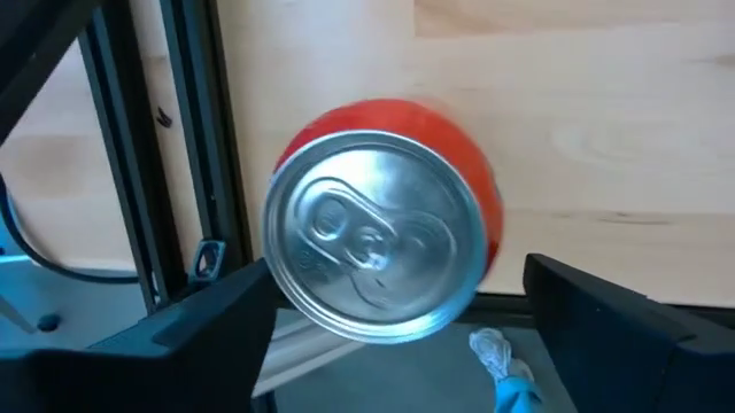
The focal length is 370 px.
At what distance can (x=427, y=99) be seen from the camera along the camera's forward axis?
192mm

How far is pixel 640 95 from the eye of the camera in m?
0.17

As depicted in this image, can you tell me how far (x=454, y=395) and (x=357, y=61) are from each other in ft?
3.88

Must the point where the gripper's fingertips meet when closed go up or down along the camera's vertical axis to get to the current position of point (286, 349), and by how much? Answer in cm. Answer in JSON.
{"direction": "down", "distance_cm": 5.4}

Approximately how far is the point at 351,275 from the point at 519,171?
0.14 metres

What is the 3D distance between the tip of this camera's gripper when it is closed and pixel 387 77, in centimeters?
12.0

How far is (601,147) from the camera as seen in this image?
182 millimetres

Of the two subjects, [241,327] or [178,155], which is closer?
[241,327]

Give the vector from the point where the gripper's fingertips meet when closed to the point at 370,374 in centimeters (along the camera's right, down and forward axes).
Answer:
(-1.0, 50.6, 106.9)

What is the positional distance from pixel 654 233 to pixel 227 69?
0.24 m

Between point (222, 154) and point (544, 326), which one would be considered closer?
point (544, 326)

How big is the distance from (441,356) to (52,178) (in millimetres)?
1060

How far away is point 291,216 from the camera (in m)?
0.09

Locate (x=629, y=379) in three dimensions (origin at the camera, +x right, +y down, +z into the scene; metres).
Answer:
(0.049, 0.032, 0.069)

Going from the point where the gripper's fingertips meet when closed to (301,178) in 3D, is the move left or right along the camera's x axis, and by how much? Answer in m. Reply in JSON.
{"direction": "left", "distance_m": 0.027}

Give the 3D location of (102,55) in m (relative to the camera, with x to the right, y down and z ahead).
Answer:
(-0.145, -0.083, 0.199)

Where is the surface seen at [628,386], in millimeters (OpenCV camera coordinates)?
(49, 33, 69)

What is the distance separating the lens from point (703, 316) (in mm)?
197

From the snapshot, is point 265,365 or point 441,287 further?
point 265,365

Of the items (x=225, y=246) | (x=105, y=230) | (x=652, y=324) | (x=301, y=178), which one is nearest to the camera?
(x=652, y=324)

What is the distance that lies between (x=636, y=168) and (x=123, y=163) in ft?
0.92

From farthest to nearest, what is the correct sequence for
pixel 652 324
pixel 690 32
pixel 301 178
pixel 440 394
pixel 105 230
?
pixel 440 394 > pixel 105 230 > pixel 690 32 > pixel 301 178 > pixel 652 324

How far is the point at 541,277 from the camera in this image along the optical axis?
0.10 metres

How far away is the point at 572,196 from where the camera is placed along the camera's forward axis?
0.19 m

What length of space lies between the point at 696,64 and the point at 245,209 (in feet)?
0.80

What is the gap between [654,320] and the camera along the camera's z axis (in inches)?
2.59

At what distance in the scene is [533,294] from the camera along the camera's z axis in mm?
101
